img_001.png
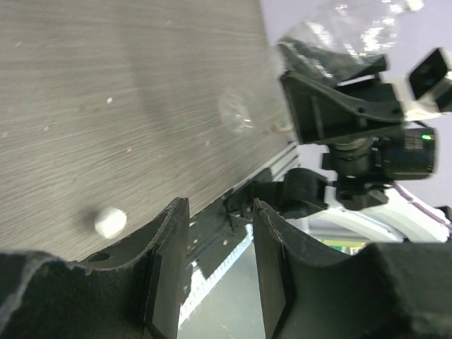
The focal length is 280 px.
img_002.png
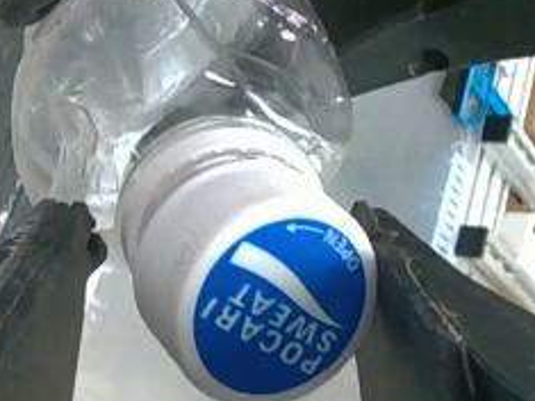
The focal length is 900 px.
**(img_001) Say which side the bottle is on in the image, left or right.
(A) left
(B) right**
(B)

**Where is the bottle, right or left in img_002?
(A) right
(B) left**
(B)

